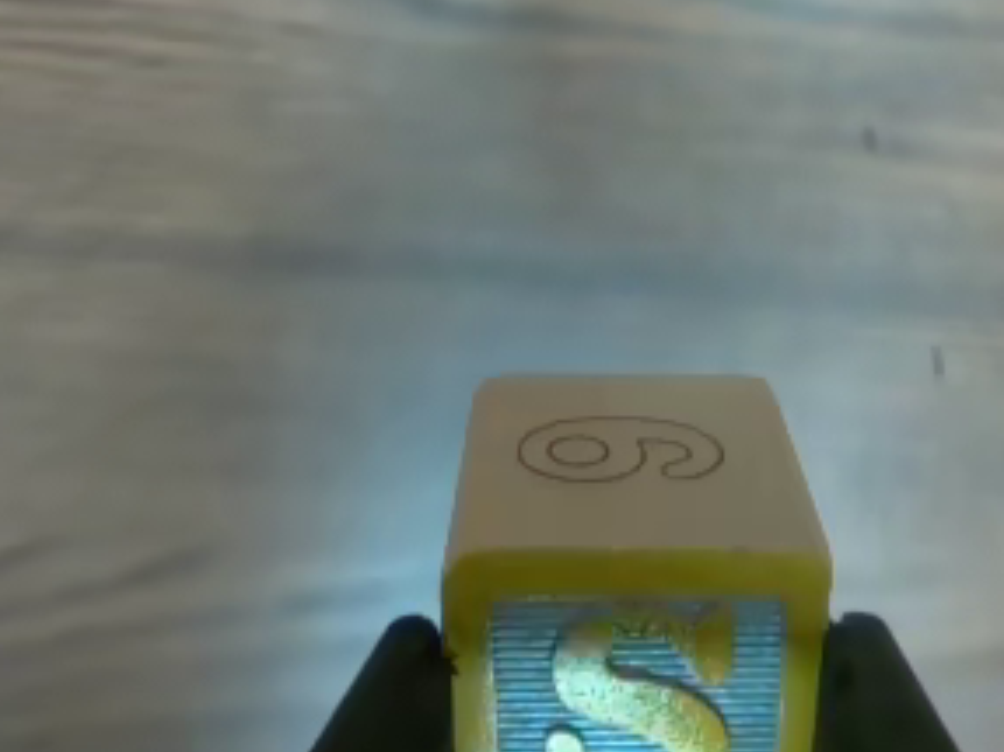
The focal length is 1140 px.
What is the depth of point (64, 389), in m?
0.299
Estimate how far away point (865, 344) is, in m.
0.292
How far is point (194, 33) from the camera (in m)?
0.270
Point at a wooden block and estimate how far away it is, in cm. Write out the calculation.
Location: (638, 554)
Edge pixels: (446, 612), (827, 612)
Size in pixels = 827 - 446 = 381 px
Actual size ≈ 2.9 cm
Distance = focal length · actual size / size in pixels = 1140 · 2.9 / 381 = 8.7 cm
